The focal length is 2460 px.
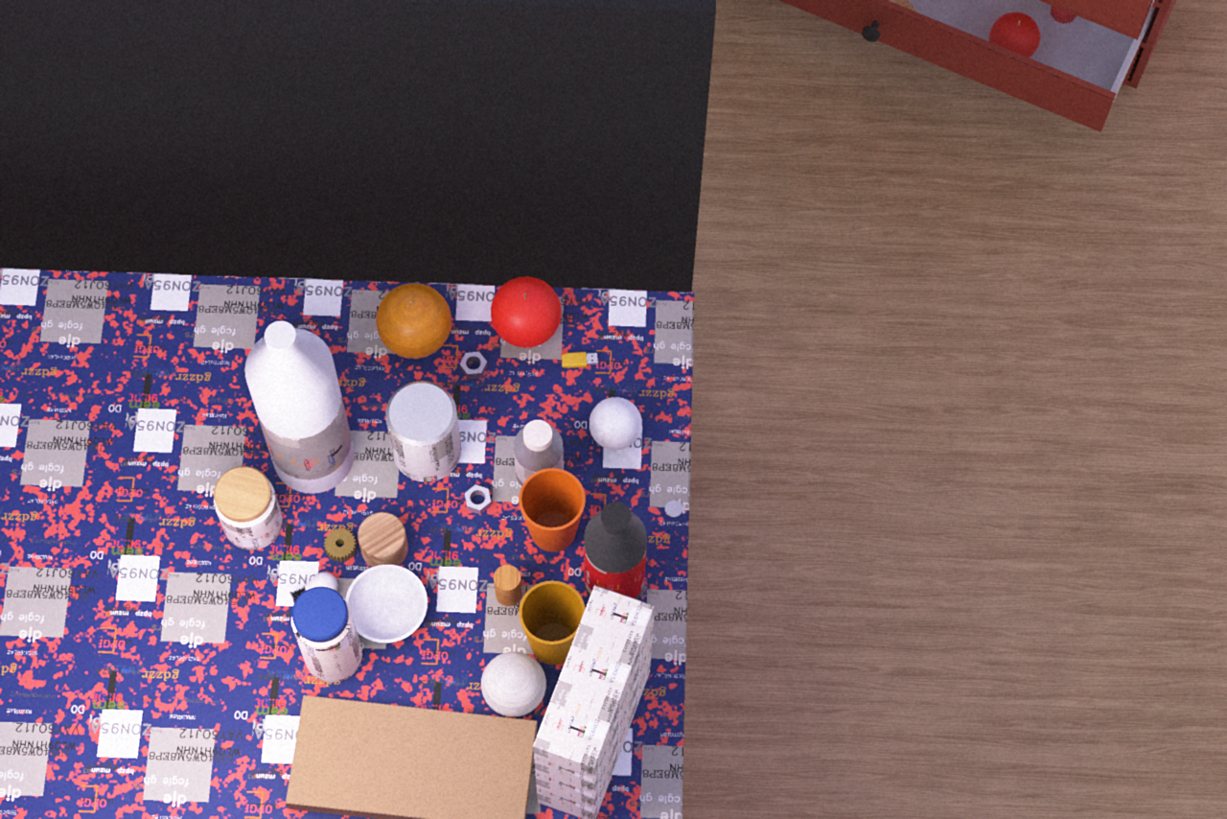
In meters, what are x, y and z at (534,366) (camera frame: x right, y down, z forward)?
(-0.087, -0.047, 2.700)

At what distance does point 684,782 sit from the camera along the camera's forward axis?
10.944 ft

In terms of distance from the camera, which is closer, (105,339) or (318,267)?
(105,339)

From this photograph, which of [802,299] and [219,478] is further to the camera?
[802,299]

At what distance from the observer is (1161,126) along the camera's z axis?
3739mm

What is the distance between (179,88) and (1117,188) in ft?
5.016

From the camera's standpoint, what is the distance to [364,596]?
2586mm

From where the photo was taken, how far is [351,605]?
256.9 cm

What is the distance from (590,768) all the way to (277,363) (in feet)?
1.625

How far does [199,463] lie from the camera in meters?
2.652

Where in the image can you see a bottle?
[537,450]

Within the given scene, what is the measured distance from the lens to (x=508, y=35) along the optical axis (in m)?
2.695

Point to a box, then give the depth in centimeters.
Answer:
(409, 762), 249.9 centimeters

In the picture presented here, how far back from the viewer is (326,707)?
2521mm

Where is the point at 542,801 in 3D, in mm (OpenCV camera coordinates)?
(-73, 398, 2497)

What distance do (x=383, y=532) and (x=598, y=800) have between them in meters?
0.364

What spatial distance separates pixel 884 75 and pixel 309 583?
1.565m

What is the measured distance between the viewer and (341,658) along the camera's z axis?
8.169ft

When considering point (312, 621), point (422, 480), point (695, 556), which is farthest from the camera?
point (695, 556)
